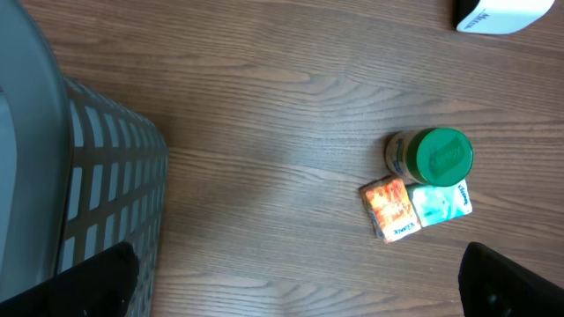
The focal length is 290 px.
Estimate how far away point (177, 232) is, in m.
0.381
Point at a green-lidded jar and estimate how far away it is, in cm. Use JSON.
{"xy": [429, 153], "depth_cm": 30.8}
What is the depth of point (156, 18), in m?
0.365
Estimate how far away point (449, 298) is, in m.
0.410
